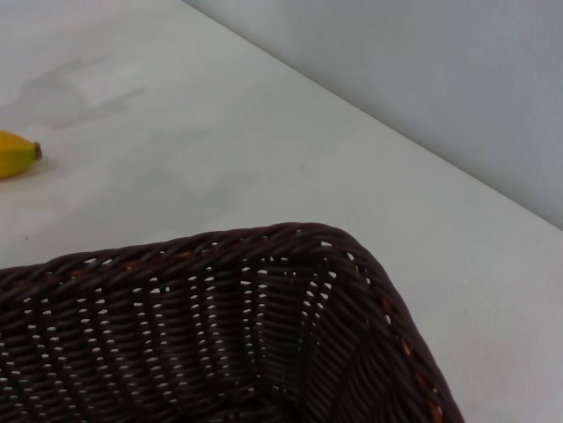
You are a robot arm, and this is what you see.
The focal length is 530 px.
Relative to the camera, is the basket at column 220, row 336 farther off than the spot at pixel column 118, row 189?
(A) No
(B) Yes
(A) No

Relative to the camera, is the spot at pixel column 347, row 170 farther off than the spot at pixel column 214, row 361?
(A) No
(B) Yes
(B) Yes

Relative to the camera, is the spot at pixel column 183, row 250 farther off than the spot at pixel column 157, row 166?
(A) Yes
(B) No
(B) No

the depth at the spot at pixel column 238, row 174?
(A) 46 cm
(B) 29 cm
(A) 46 cm

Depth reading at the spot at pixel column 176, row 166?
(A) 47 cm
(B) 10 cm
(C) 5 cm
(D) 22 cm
(A) 47 cm

